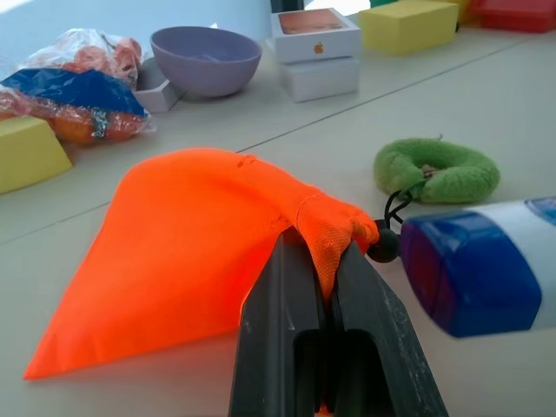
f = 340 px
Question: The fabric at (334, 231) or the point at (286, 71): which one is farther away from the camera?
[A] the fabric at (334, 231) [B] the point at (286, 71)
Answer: [B] the point at (286, 71)

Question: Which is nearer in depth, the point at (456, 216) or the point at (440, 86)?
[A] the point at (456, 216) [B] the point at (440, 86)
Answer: [A] the point at (456, 216)

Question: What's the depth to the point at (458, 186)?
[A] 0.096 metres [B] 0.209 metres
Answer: [B] 0.209 metres

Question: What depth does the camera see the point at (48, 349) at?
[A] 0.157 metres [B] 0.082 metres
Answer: [A] 0.157 metres

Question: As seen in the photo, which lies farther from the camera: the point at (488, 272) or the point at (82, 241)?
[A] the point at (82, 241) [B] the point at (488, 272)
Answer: [A] the point at (82, 241)

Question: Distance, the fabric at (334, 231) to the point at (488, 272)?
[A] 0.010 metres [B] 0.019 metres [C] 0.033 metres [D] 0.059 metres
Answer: [D] 0.059 metres

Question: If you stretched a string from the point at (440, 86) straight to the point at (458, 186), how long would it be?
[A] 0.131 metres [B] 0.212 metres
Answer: [B] 0.212 metres

